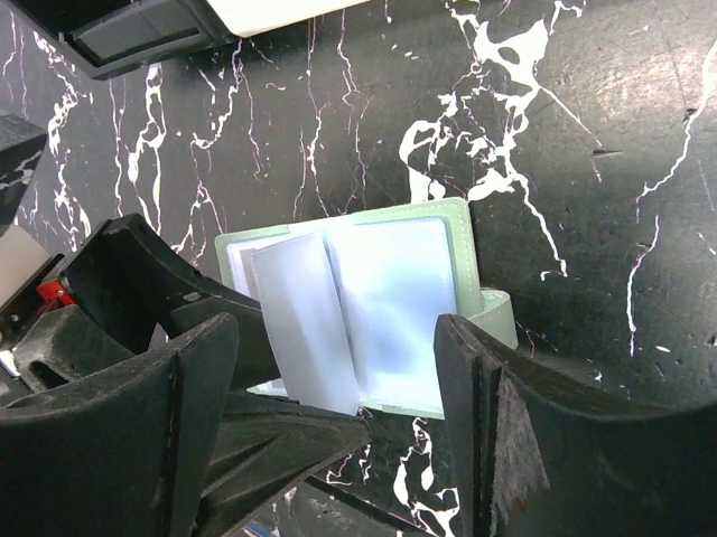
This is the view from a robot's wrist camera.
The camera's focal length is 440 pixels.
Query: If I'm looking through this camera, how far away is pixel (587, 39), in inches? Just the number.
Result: 6.1
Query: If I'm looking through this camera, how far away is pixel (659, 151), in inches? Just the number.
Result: 5.9
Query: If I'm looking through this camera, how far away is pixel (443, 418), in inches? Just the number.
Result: 8.7
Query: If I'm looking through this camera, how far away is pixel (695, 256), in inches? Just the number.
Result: 6.0
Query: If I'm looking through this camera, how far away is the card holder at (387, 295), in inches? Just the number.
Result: 8.3
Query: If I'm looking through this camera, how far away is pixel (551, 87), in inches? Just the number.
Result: 6.4
